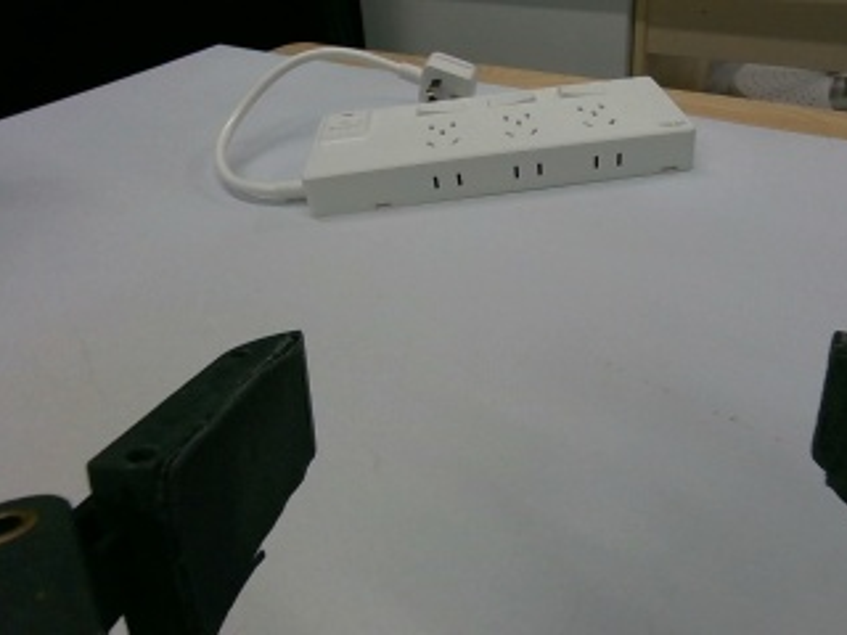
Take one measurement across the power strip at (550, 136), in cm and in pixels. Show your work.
Actual size ~ 21.0 cm
Edge pixels: (306, 167), (690, 119)
Size in the image = sqrt((690 - 306)**2 + (167 - 119)**2) = 387 px
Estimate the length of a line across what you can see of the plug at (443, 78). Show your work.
Actual size ~ 3.6 cm
Edge pixels: (422, 78), (475, 78)
Size in the image = 475 - 422 = 53 px
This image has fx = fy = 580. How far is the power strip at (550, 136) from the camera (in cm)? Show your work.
Depth = focal length * actual size / size in the image = 580 * 21.0 / 387 = 31.5 cm
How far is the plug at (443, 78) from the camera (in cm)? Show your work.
Depth = focal length * actual size / size in the image = 580 * 3.6 / 53 = 39.4 cm
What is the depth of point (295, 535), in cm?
16.9
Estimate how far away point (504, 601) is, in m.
0.150
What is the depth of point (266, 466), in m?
0.077
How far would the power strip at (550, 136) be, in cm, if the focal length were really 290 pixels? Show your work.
Depth = focal length * actual size / size in the image = 290 * 21.0 / 387 = 15.7 cm
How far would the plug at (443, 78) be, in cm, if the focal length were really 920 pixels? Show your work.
Depth = focal length * actual size / size in the image = 920 * 3.6 / 53 = 62.5 cm
